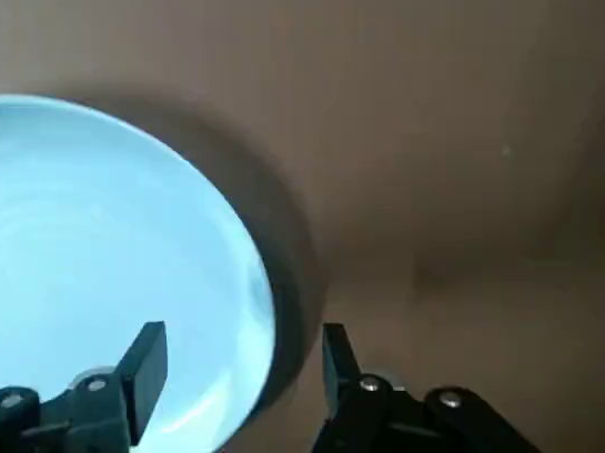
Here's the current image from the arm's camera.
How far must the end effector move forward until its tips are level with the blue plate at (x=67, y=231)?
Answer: 1.0 inches
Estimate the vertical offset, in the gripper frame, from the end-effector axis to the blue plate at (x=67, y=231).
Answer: up 1.3 inches
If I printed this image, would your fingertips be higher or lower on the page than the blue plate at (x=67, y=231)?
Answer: lower
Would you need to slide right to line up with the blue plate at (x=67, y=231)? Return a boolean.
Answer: false
